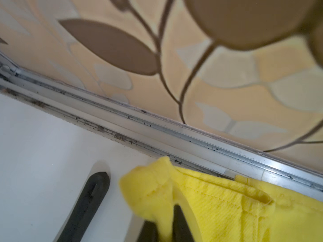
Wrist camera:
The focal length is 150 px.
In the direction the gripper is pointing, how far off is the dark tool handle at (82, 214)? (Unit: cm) Approximately 4.7 cm.
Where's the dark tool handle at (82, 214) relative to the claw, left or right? Left.
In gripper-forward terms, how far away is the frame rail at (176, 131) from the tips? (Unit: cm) Approximately 16.0 cm.
